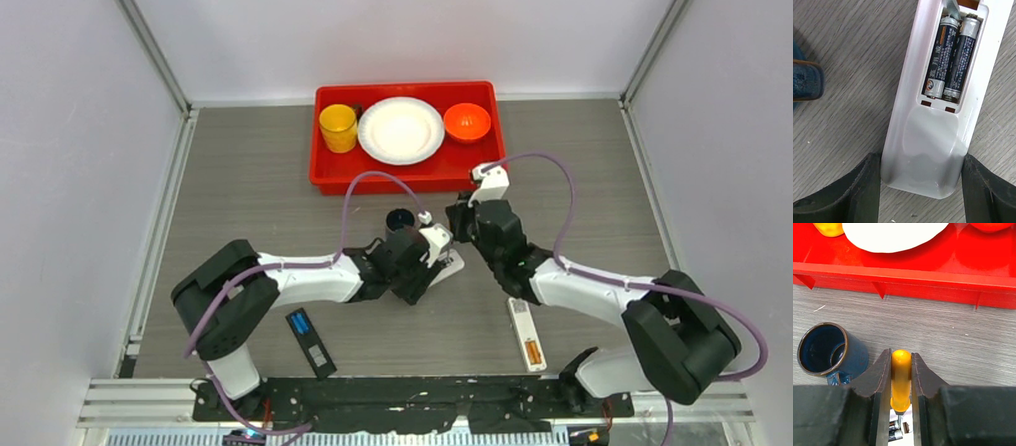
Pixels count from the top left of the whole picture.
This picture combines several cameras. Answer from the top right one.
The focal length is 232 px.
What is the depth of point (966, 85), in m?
0.127
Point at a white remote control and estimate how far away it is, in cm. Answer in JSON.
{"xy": [930, 142], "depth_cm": 13.3}
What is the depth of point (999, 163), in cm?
15.3
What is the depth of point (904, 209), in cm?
15.9
